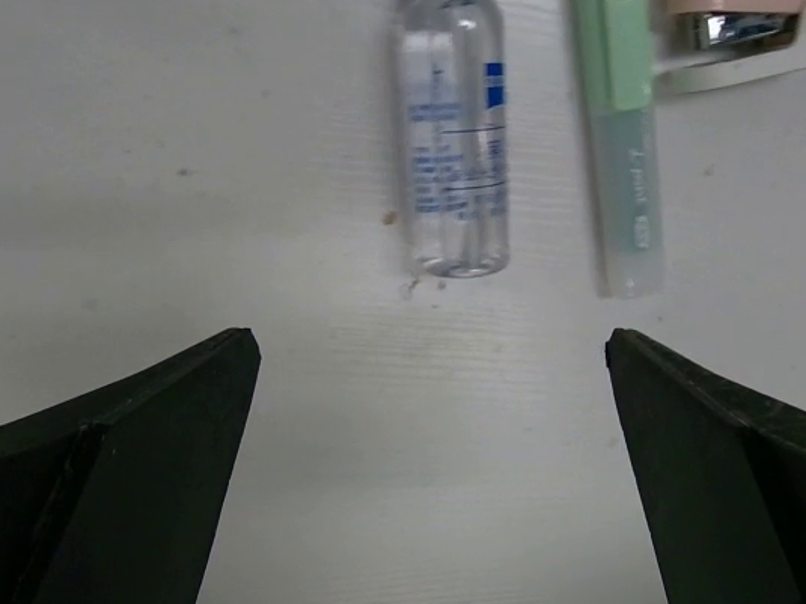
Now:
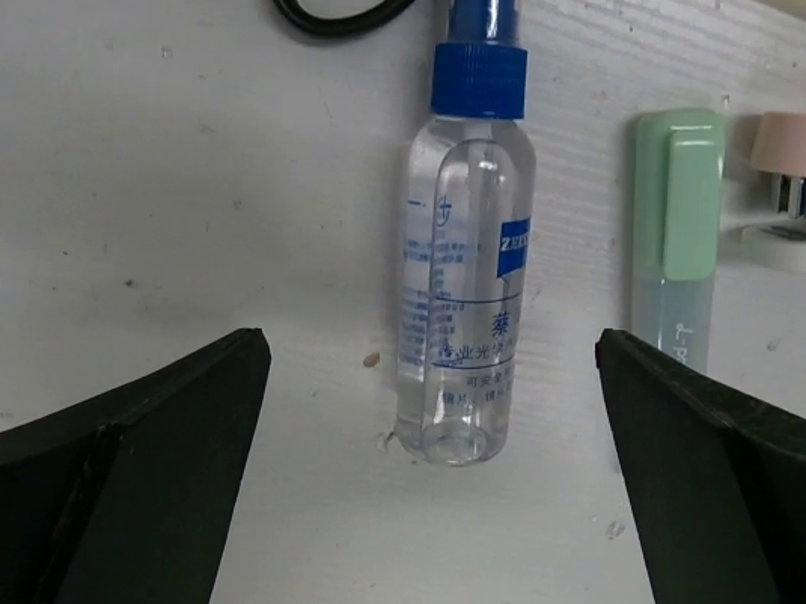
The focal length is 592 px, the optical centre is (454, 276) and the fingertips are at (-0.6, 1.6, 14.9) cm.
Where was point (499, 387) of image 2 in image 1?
[500, 206]
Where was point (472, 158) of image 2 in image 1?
[452, 19]
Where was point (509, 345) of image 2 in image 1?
[503, 170]
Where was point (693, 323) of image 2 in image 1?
[643, 148]
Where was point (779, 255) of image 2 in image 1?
[699, 77]
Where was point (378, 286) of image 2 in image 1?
[388, 153]
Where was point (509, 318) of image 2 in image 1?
[500, 146]
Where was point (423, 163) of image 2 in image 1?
[414, 32]
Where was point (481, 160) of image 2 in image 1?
[460, 19]
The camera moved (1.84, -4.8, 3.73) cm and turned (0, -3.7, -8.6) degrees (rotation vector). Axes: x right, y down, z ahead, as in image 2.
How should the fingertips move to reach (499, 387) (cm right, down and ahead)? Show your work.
Same point in image 1: (500, 206)
Lens distortion: small
With the camera's turn undone = (500, 206) rotated by (0, 3.7, 8.6) degrees = (549, 216)
Disparity in y = 216 - 387 = -171 px
Pixels from centre = 216 - 276 = -60 px
Depth = (focal length · move down - pixels from centre · move ahead) / disparity = (592 · (-4.8) - (-60) · 3.73) / (-171) = (-2841.6 - (-223.8)) / (-171) = -2617.8 / (-171) = 15.3 cm
Right of the camera = (x - centre x) · depth / focal length = (499 - 454) · 15.3 / 592 = 1.2 cm
Down from the camera = (y - centre y) · depth / focal length = (387 - 276) · 15.3 / 592 = 2.9 cm
Offset = (right, down, depth) - fingertips = (1.2, 2.9, 15.3) - (-0.6, 1.6, 14.9) = (1.8, 1.3, 0.4) cm
Between the fingers? maybe
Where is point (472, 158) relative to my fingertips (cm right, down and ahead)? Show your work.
Same point in image 1: (452, 19)
Lens distortion: small
With the camera's turn undone = (452, 19) rotated by (0, 3.7, 8.6) degrees = (529, 23)
Disparity in y = 23 - 158 = -135 px
Pixels from centre = 23 - 276 = -253 px
Depth = (focal length · move down - pixels from centre · move ahead) / disparity = (592 · (-4.8) - (-253) · 3.73) / (-135) = (-2841.6 - (-943.69)) / (-135) = -1897.91 / (-135) = 14.1 cm
Right of the camera = (x - centre x) · depth / focal length = (472 - 454) · 14.1 / 592 = 0.4 cm
Down from the camera = (y - centre y) · depth / focal length = (158 - 276) · 14.1 / 592 = -2.8 cm
Offset = (right, down, depth) - fingertips = (0.4, -2.8, 14.1) - (-0.6, 1.6, 14.9) = (1.0, -4.4, -0.8) cm
Between the fingers? no
